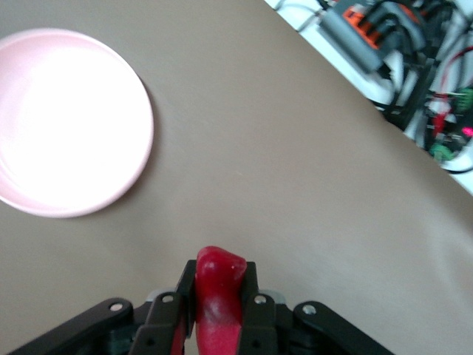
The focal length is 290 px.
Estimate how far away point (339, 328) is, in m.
0.10
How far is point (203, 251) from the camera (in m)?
0.14
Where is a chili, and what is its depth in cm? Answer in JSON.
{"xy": [217, 293], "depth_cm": 12.8}
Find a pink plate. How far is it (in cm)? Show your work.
Location: (66, 121)
Edge pixels: (76, 32), (76, 216)
Size in pixels = 216 - 32 = 184 px
True size: about 19.8 cm
Distance from the camera = focal length * true size / size in pixels = 290 * 19.8 / 184 = 31.2 cm
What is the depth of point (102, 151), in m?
0.33
